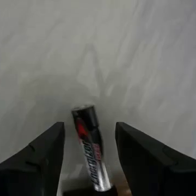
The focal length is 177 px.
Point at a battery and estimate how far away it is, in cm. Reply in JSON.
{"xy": [88, 147], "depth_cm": 9.9}
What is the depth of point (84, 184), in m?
0.11
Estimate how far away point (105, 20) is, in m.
0.11
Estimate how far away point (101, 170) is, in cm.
10.1
